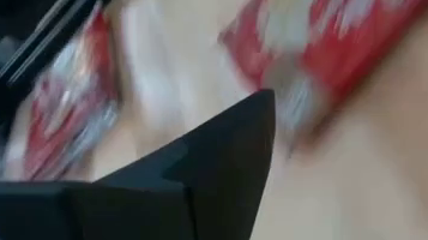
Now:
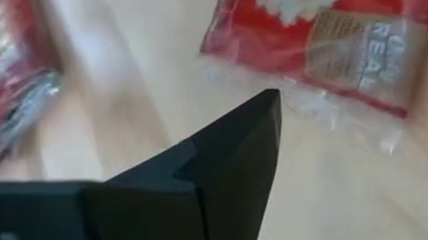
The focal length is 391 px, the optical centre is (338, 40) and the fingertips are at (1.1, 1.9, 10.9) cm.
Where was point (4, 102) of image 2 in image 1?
[72, 125]
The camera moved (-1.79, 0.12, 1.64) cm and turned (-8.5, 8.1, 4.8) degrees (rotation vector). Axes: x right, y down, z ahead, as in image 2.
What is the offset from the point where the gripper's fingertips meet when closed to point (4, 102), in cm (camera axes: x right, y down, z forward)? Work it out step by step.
Match in image 1: (72, 125)
Lens distortion: small
Without the rotation = (72, 125) rotated by (8.5, -8.1, -4.8) degrees = (-2, 98)
Shift in x = -2 - 4 = -6 px, too small to triangulate
Estimated depth ≈ 24.3 cm
Right of the camera ≈ -21.1 cm
Down from the camera ≈ 3.9 cm
Offset = (right, down, depth) - fingertips = (-21.1, 3.9, 24.3) - (1.1, 1.9, 10.9) = (-22.2, 2.0, 13.4) cm
If I closed now, would that point be between the fingertips? no
